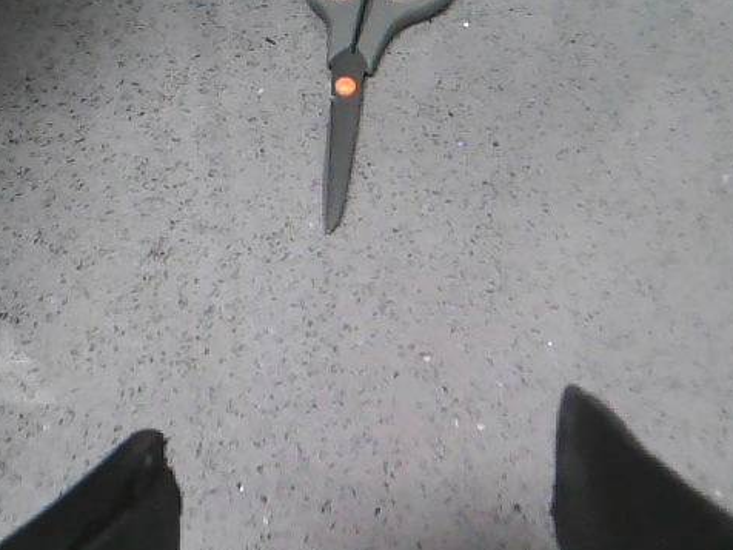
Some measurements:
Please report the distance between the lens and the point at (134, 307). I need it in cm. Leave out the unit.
30.5

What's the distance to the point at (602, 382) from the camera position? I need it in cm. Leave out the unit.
31.4

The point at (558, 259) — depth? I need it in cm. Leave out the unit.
34.0

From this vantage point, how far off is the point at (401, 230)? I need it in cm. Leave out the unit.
33.8

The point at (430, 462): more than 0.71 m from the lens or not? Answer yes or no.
No

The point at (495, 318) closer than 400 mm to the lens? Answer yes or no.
Yes

